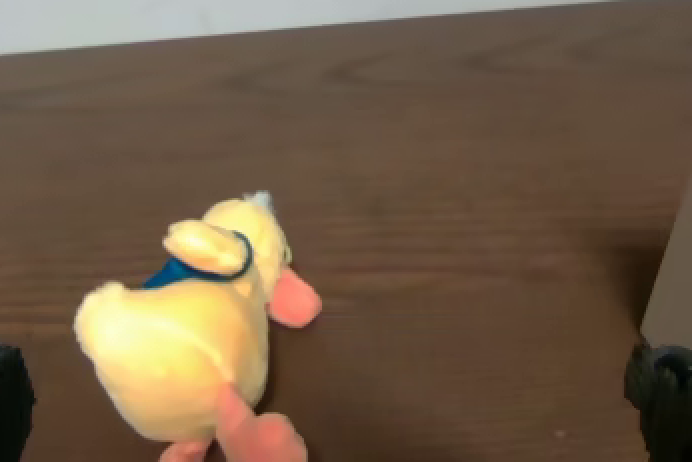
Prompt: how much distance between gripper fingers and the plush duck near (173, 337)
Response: Approximately 163 mm.

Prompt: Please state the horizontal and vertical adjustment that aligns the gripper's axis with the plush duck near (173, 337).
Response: 57 mm left; 97 mm down.

